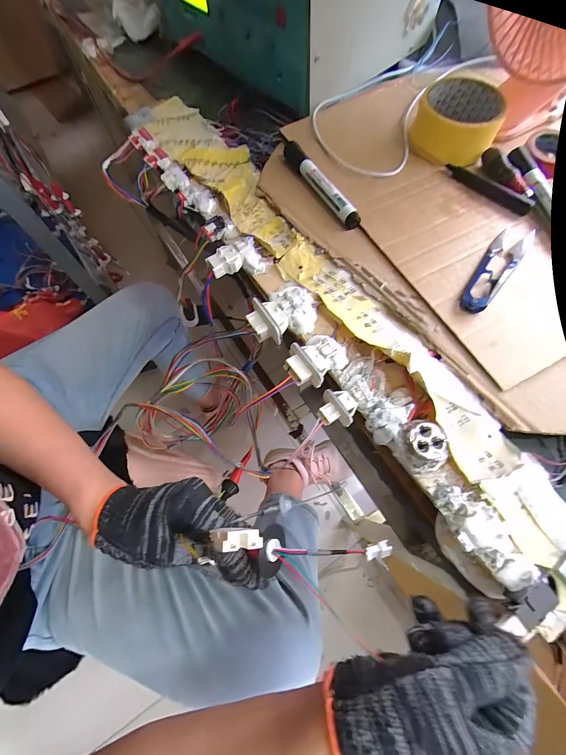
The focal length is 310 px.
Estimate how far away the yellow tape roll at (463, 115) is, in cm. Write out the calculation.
Edge pixels: (412, 121), (503, 121)
Physical size across the view ≈ 10.2 cm
Apparent size = 503 − 412 = 91 px
Distance = focal length × physical size / apparent size = 310 × 10.2 / 91 = 34.7 cm
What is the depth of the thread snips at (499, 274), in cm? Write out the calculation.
Edge pixels: (533, 229), (476, 314)
Physical size across the view ≈ 9.5 cm
Apparent size = √((533 − 476)² + (314 − 229)²) = 102 px
Distance = focal length × physical size / apparent size = 310 × 9.5 / 102 = 28.9 cm
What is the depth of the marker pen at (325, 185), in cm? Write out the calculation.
Edge pixels: (283, 142), (358, 226)
Physical size across the view ≈ 12.0 cm
Apparent size = √((358 − 283)² + (226 − 142)²) = 113 px
Distance = focal length × physical size / apparent size = 310 × 12.0 / 113 = 32.9 cm
